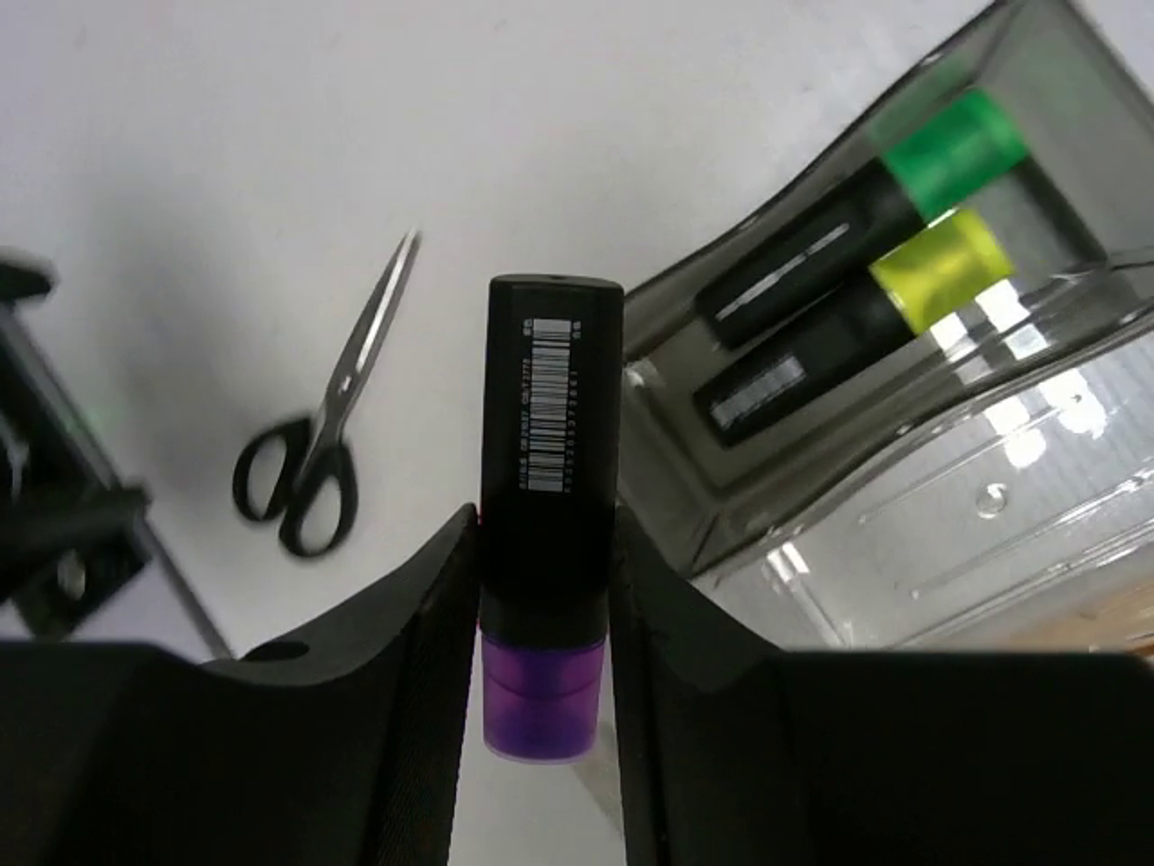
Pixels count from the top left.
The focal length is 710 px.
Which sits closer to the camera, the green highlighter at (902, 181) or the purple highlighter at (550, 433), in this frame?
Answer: the purple highlighter
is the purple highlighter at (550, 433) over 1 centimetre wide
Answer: yes
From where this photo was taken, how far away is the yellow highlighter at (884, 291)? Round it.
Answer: 22 centimetres
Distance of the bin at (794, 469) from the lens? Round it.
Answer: 25 centimetres
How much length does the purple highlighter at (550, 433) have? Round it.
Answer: 10 centimetres
